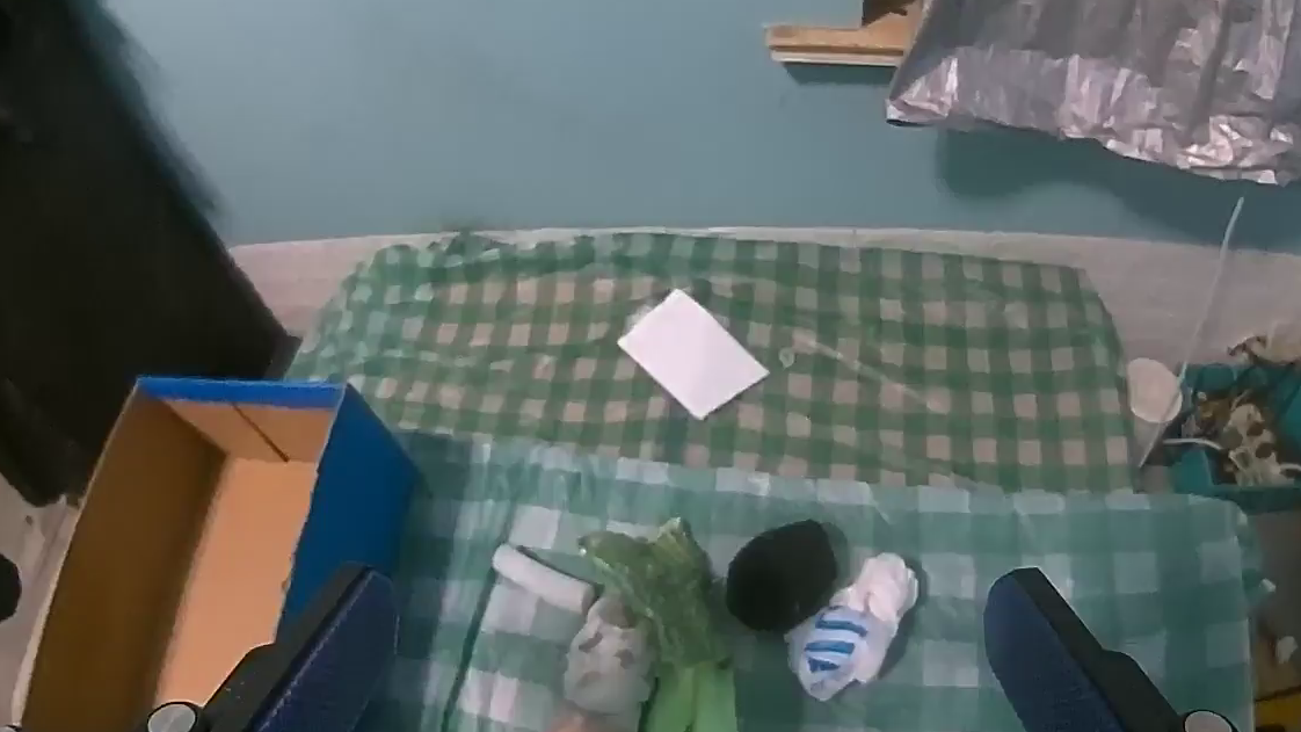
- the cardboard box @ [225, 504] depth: 50 centimeters
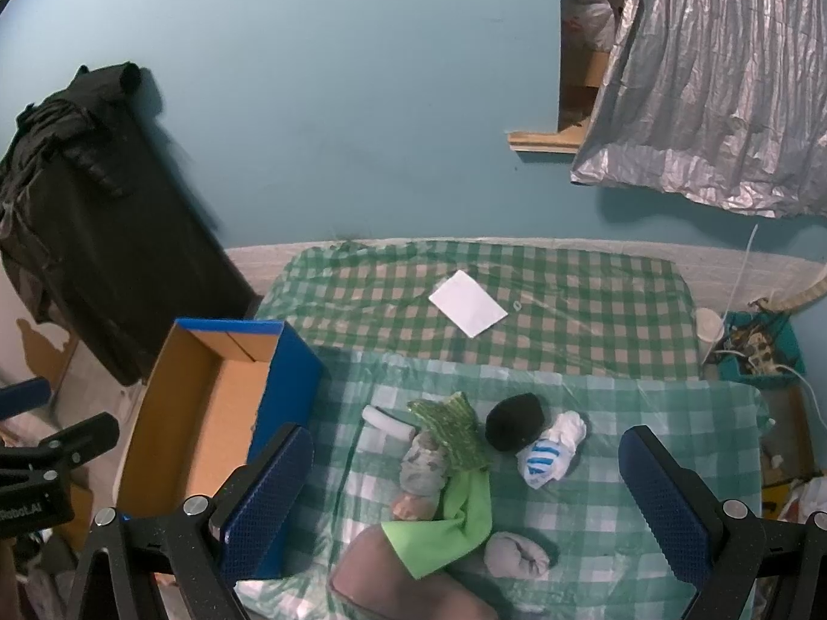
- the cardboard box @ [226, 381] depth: 50 centimeters
